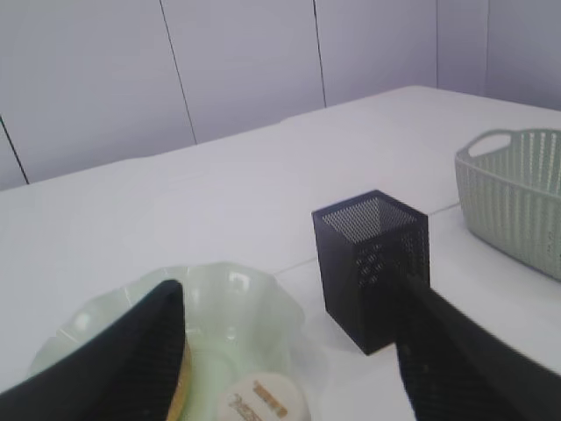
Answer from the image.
**Question:** Relative to the camera, is point column 295, row 186 nearer than point column 538, row 210?
A: Yes B: No
**Answer:** B

**Question:** Along the viewing direction, how far away is point column 523, row 110?
A: 0.437 metres B: 0.907 metres C: 1.881 metres
**Answer:** B

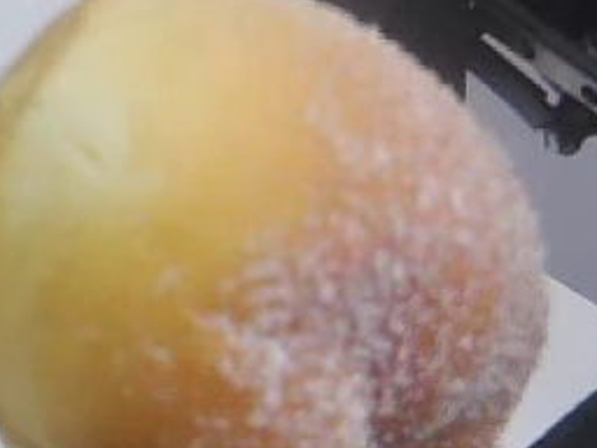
**Question:** Relative to the camera, is point column 472, row 45 nearer than point column 269, row 309?
A: No B: Yes
**Answer:** A

**Question:** Along the viewing direction, how far away is point column 89, row 281?
A: 0.207 metres B: 0.097 metres
**Answer:** B

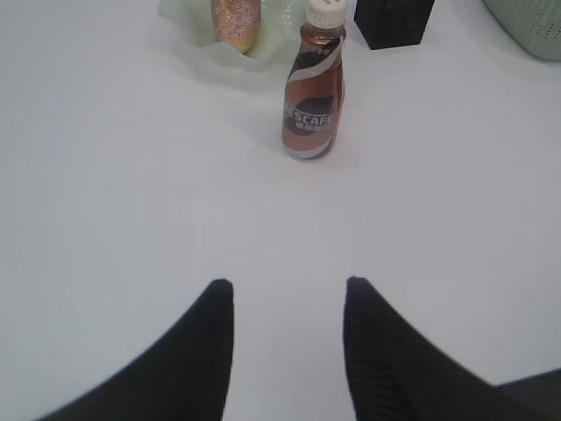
**Question:** Relative to the camera, is point column 441, row 83 nearer than point column 472, row 367?
A: No B: Yes
**Answer:** A

**Question:** Along the viewing direction, how far away is point column 221, row 77?
A: 0.121 metres B: 0.197 metres C: 0.322 metres D: 0.527 metres
**Answer:** D

